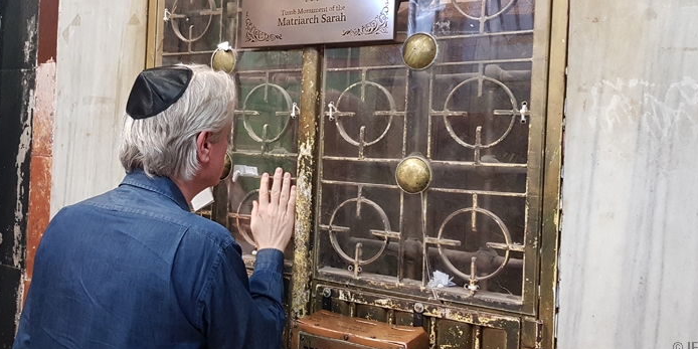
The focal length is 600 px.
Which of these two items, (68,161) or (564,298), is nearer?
(564,298)

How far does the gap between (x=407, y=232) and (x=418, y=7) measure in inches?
27.6

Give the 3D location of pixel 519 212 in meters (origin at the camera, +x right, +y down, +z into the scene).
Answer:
(0.49, 0.11, 1.71)

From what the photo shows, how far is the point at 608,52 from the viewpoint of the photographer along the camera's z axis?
1.56m

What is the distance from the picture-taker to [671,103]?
1.49 meters

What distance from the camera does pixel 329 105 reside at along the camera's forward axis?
1.98 m

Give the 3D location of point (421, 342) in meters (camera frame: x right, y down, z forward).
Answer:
(0.21, 0.49, 1.75)

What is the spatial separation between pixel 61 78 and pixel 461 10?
1.71m

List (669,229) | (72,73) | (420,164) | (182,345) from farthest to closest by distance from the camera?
1. (72,73)
2. (420,164)
3. (669,229)
4. (182,345)

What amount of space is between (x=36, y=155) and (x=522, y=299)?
2127 millimetres

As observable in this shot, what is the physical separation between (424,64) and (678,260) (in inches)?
34.4

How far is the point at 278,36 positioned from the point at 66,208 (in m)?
0.97

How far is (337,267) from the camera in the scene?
1999 mm

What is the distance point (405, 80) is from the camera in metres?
1.87

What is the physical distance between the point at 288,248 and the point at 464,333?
26.5 inches

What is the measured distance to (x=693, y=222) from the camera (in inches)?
57.7

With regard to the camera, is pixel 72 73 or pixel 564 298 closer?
pixel 564 298

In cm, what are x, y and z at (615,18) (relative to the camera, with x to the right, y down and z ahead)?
(69, -41, 155)

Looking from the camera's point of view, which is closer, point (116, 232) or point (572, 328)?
point (116, 232)

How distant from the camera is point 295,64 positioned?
6.77 ft

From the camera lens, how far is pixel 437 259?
1834 millimetres

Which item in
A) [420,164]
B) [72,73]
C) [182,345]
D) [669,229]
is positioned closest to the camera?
[182,345]

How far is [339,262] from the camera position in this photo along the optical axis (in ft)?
6.54
